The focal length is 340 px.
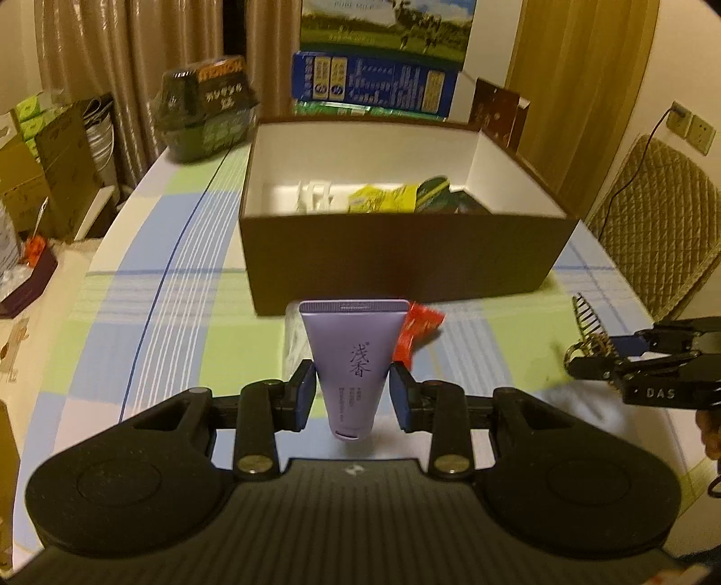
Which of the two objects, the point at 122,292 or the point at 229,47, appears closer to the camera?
the point at 122,292

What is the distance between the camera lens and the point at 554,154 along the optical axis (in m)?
0.789

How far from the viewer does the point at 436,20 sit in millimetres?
390

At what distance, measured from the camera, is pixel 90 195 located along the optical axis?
0.977 m

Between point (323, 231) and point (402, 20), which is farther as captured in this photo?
point (402, 20)

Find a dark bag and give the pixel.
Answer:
(203, 112)

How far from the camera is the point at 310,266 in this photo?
0.948 feet

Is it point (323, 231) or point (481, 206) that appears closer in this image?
point (323, 231)

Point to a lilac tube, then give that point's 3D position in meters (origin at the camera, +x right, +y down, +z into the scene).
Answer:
[349,360], at (-0.002, 0.028, 0.132)

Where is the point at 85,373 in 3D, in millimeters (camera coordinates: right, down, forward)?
(-271, 84, 251)

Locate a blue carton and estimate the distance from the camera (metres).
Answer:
(373, 83), 0.493 metres

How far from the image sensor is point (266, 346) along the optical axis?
307mm

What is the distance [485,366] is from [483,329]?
0.156 feet

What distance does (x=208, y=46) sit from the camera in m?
1.060

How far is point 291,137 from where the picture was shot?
0.430 m

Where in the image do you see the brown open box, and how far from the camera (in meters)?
[405,261], 0.305 meters

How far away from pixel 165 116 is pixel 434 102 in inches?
17.95

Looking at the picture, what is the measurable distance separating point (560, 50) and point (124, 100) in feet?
5.391

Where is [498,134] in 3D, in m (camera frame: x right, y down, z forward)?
(0.289, -0.314, 0.589)

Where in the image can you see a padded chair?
[653, 234]

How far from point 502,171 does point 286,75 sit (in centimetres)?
120.5

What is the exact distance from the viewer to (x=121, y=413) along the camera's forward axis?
234 millimetres
